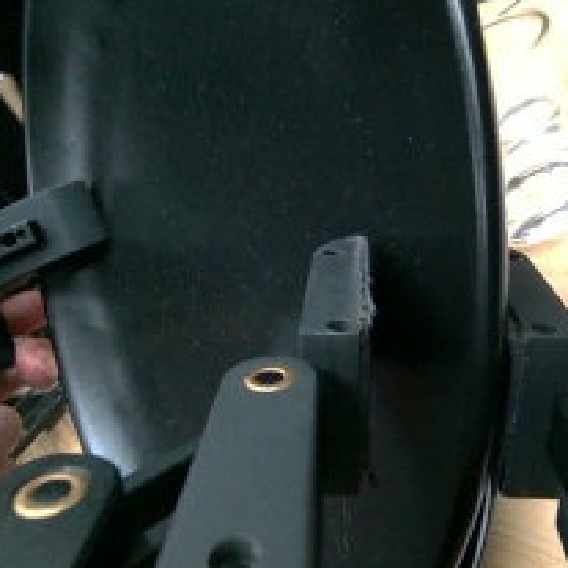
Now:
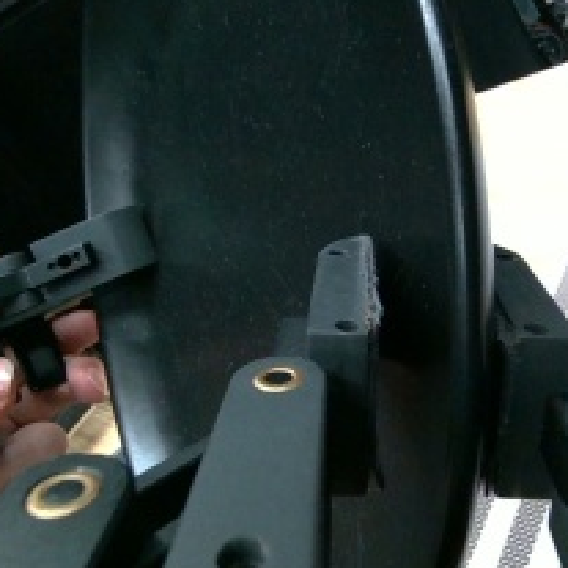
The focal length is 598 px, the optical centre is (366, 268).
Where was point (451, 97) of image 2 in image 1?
moved
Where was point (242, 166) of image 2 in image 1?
moved
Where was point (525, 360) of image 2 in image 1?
on the gripper
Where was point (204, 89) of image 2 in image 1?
moved
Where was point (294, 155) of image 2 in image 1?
moved
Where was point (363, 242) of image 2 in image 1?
moved
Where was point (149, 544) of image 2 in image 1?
on the gripper
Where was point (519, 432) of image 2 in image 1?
on the gripper
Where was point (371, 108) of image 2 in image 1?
moved
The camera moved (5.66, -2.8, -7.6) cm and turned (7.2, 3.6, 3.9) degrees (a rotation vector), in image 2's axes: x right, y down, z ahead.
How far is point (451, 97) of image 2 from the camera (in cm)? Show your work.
Same point in image 1: it moved, so can't triangulate
Depth by eye ~ 7.4 cm
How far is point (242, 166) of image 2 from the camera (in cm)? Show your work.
Same point in image 1: it moved, so can't triangulate
Depth by eye ~ 17.1 cm
